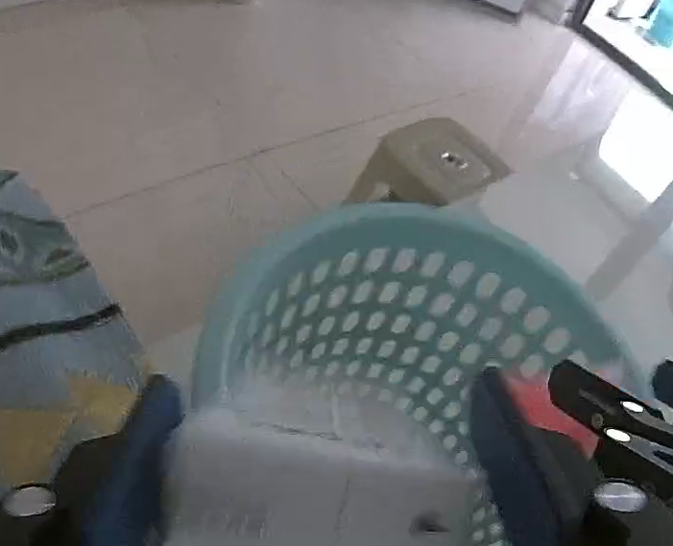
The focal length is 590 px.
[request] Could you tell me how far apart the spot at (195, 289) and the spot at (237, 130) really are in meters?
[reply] 0.47m.
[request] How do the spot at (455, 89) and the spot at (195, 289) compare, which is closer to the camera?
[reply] The spot at (195, 289).
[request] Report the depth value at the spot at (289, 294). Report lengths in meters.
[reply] 0.33m.
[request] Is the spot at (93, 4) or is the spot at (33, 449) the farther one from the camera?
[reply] The spot at (93, 4).
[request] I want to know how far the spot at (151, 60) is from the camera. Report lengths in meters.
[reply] 1.43m.
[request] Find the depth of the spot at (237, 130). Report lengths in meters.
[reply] 1.35m.
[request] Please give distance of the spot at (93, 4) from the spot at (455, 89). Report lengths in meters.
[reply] 1.16m.
